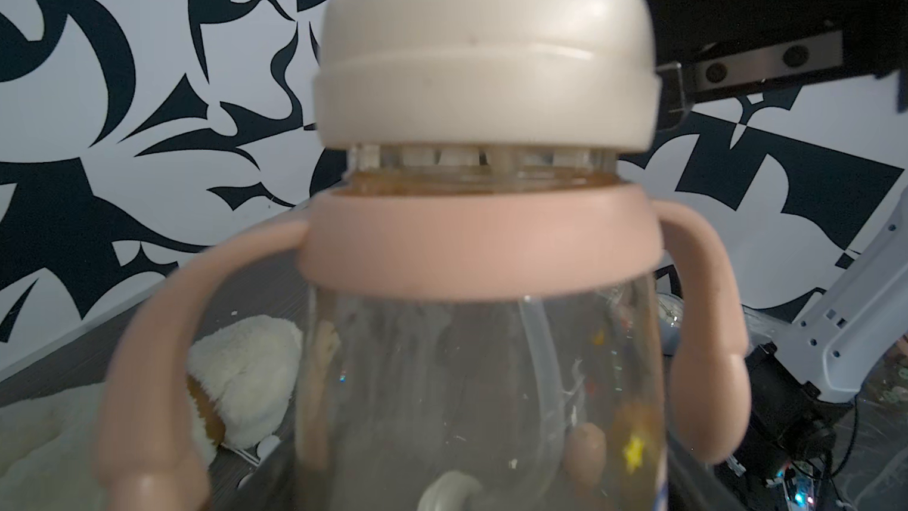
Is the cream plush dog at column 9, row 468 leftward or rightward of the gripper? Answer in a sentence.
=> To line up with the cream plush dog at column 9, row 468, the gripper must shift left.
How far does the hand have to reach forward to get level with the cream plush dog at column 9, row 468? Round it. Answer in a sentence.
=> Only counting the approach direction, the cream plush dog at column 9, row 468 is forward of the fingertip plane by 10 centimetres.
